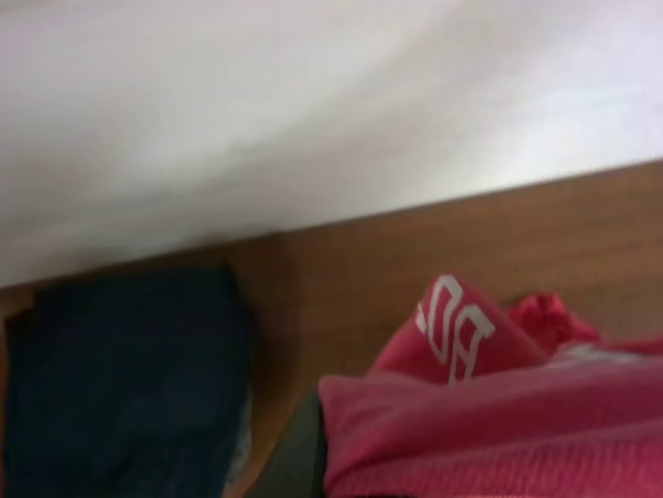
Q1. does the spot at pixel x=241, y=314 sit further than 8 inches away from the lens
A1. Yes

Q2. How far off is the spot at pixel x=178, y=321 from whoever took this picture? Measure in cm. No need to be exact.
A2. It's about 50 centimetres away.

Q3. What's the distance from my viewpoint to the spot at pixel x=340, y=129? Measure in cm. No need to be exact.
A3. Its depth is about 46 centimetres.

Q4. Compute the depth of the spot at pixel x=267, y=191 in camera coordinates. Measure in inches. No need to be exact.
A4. Approximately 21 inches.

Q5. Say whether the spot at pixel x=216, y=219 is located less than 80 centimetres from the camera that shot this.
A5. Yes

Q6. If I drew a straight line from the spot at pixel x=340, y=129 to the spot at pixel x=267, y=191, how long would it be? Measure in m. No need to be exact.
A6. It comes to 0.13 metres.

